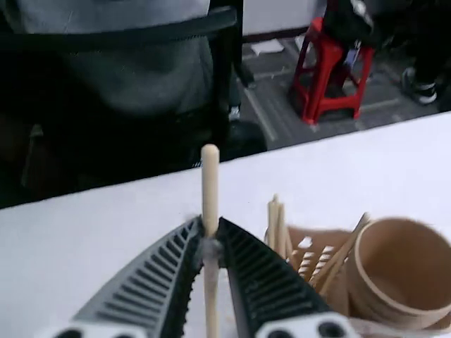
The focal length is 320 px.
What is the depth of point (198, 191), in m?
0.507
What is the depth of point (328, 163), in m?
0.538
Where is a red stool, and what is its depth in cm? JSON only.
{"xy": [329, 51], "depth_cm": 143.8}
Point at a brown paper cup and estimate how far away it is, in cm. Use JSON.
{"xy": [398, 264], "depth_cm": 27.3}
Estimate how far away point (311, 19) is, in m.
2.273
